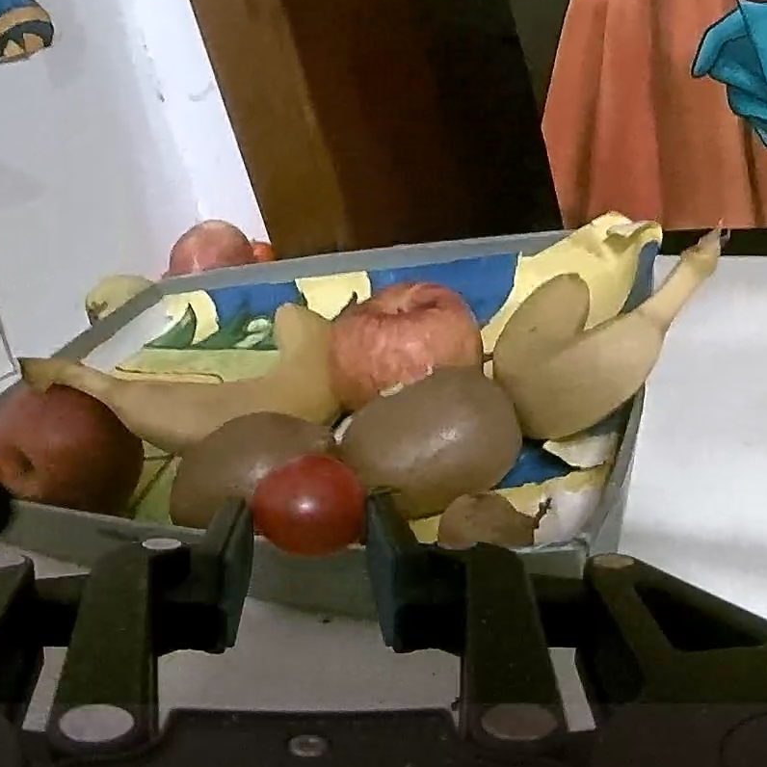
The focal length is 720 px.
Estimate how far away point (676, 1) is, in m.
0.523
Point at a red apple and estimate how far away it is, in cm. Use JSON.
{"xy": [394, 336], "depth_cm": 28.8}
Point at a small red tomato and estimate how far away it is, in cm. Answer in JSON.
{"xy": [308, 506], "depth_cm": 13.8}
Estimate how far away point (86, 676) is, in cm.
6.2
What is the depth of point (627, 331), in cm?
21.1
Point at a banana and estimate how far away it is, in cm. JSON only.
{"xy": [169, 415], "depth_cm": 27.5}
